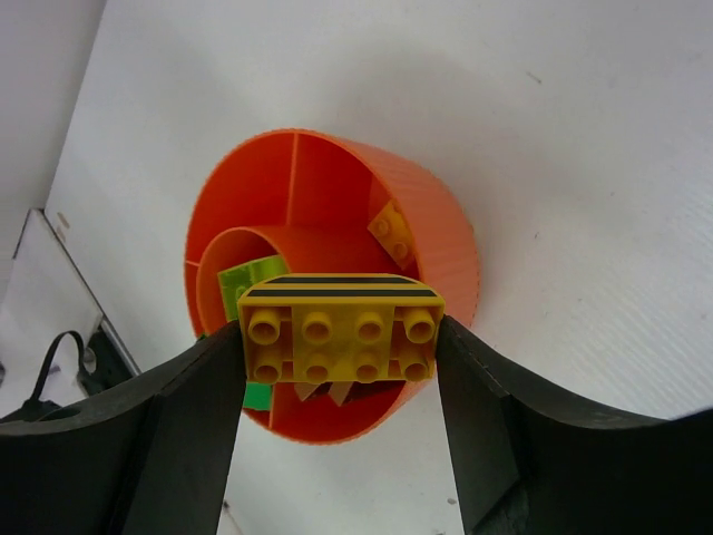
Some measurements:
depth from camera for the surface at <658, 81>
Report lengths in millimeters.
The camera is 195 mm from the surface at <658, 81>.
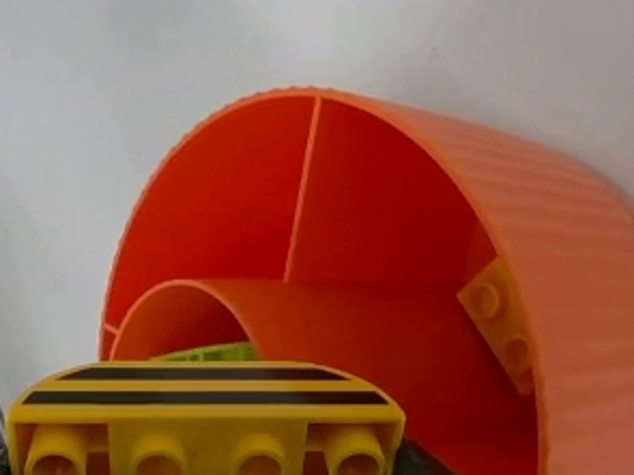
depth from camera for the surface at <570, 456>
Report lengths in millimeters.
The camera is 148 mm from the surface at <570, 456>.
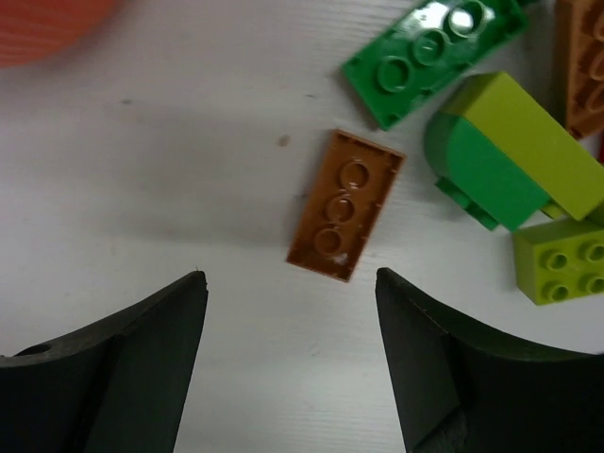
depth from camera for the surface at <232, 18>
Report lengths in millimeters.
The camera is 149 mm from the surface at <232, 18>.
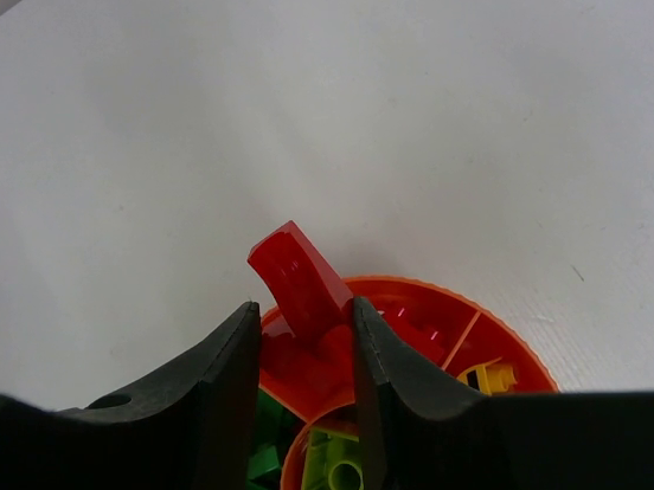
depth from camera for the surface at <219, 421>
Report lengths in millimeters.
The camera is 82 mm from the surface at <219, 421>.
